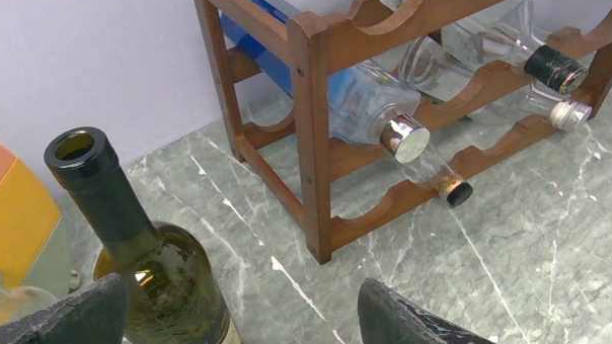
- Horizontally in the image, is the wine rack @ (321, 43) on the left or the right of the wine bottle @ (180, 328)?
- Right.
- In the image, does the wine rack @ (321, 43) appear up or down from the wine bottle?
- Up.
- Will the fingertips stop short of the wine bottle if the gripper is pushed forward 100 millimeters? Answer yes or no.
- No.
